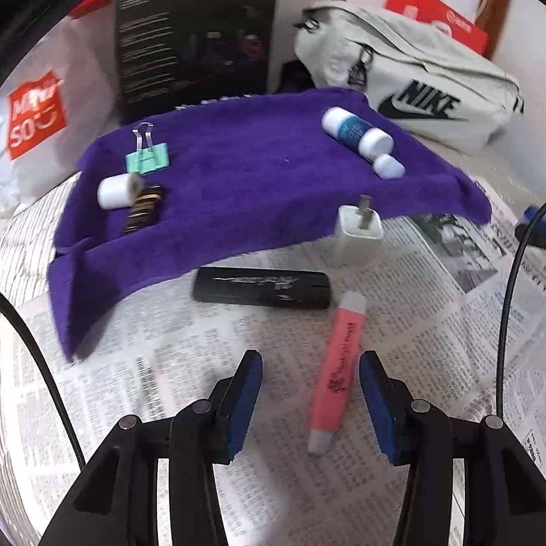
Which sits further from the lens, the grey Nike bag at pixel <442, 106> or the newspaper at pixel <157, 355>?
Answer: the grey Nike bag
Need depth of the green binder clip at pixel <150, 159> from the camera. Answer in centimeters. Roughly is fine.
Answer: 19 cm
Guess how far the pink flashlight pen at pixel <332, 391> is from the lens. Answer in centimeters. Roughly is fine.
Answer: 11 cm
